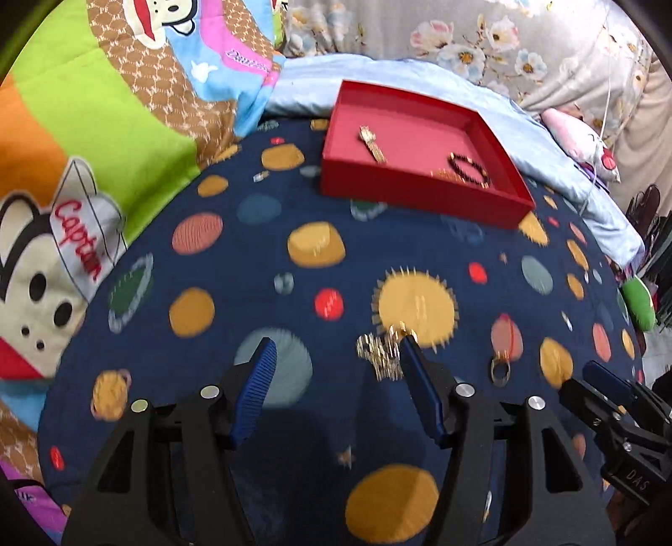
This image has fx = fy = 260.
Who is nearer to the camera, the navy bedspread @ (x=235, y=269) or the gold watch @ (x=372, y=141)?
navy bedspread
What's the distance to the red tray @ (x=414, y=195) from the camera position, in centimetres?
23.6
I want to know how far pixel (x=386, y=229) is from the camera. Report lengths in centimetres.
22.7
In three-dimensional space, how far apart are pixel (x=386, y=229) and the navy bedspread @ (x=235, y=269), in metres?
0.133
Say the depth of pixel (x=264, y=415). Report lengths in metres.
0.125
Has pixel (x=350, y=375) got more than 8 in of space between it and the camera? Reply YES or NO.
NO
